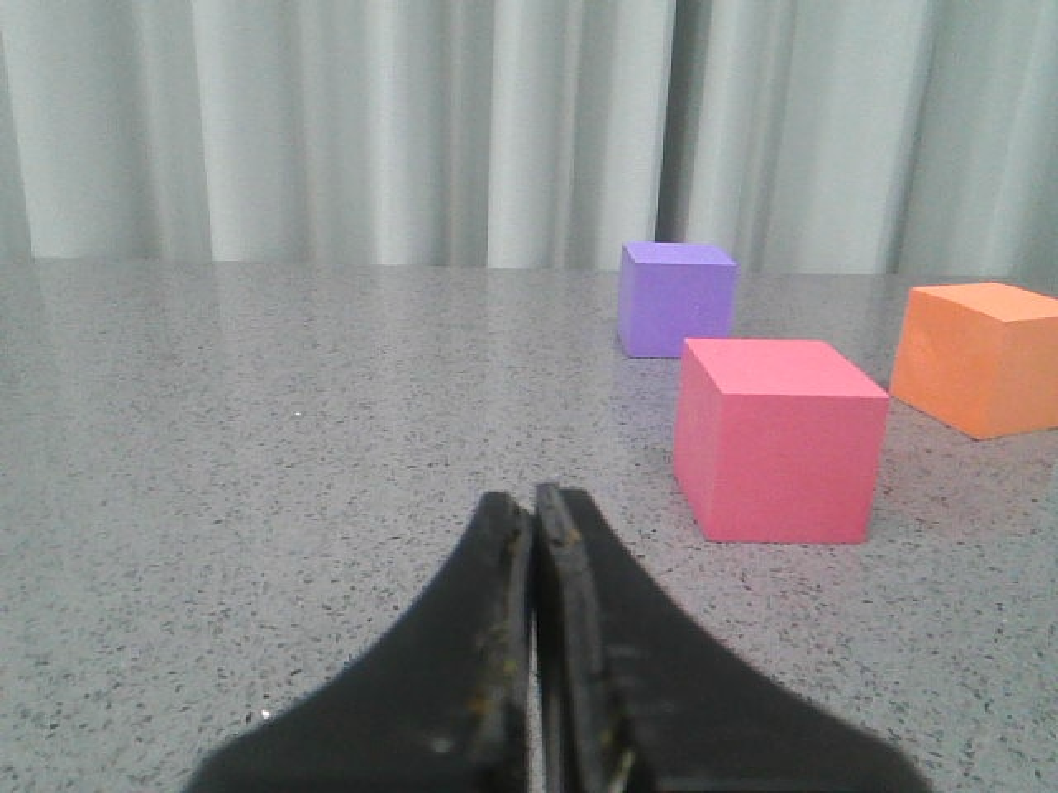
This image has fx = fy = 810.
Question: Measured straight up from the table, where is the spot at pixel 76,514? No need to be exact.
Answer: 0 mm

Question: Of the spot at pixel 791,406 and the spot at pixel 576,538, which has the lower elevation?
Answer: The spot at pixel 791,406

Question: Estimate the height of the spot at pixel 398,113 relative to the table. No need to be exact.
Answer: 124 mm

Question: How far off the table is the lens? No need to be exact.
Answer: 167 mm

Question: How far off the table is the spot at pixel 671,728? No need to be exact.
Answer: 121 mm

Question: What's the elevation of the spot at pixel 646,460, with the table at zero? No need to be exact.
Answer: 0 mm

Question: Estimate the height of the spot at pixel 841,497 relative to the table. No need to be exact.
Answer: 20 mm

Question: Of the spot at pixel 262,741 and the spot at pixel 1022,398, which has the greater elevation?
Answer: The spot at pixel 262,741

